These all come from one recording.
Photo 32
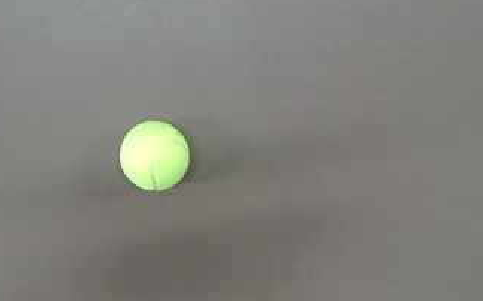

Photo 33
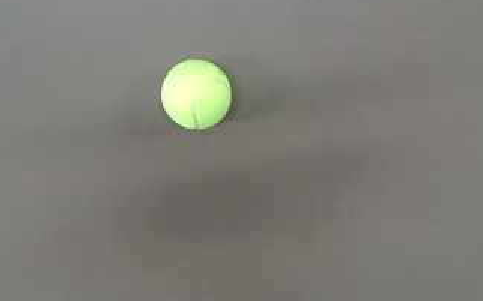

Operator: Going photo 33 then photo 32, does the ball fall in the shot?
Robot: Yes
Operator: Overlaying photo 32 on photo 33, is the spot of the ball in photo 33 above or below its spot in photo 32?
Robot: Above
